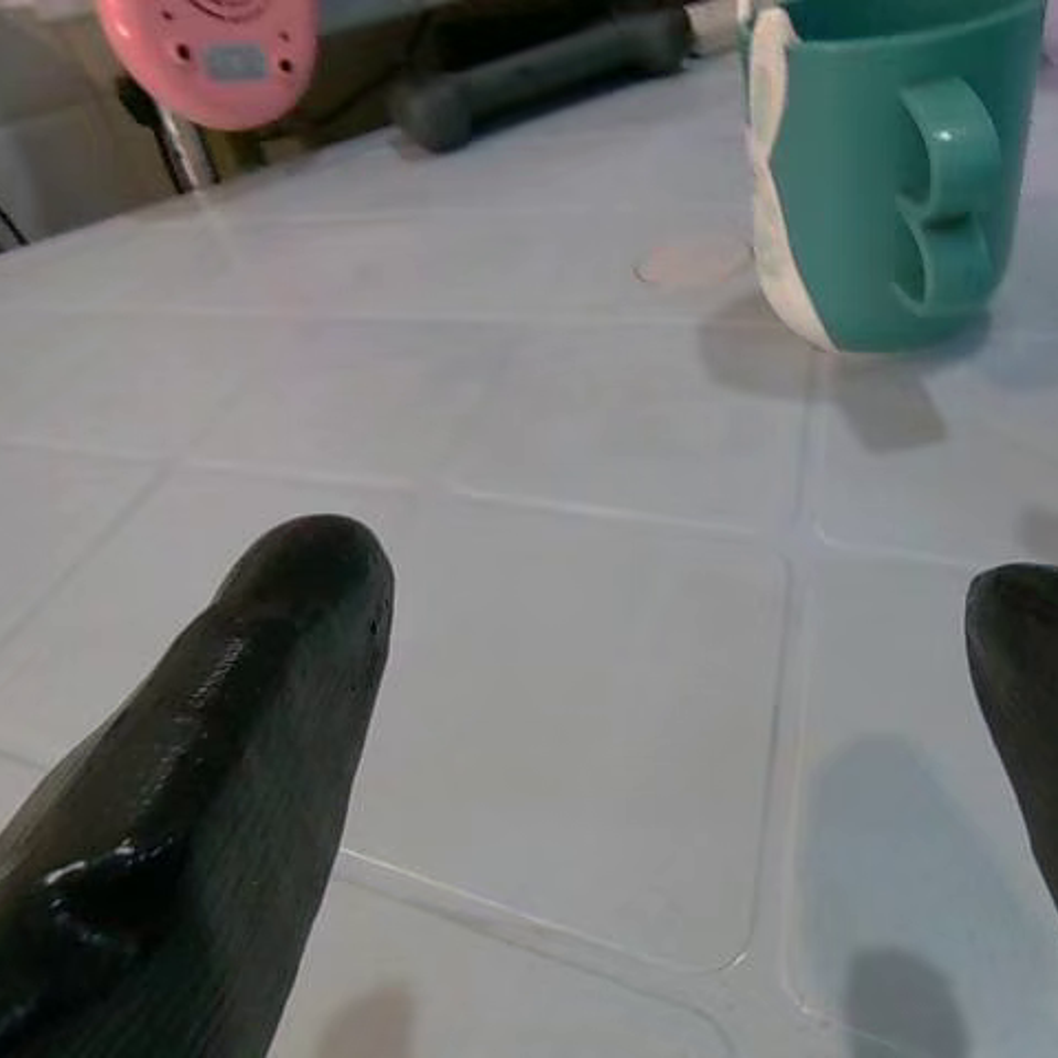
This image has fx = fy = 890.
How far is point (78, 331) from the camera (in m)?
0.423
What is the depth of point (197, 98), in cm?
50.8
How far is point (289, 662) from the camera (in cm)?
7.2
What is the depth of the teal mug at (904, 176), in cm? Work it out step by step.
Real size ≈ 7.1 cm
Opposite edges: (754, 176), (1021, 176)
Size in the image = 1021 - 754 = 267 px
Distance = focal length · real size / size in the image = 890 · 7.1 / 267 = 23.7 cm
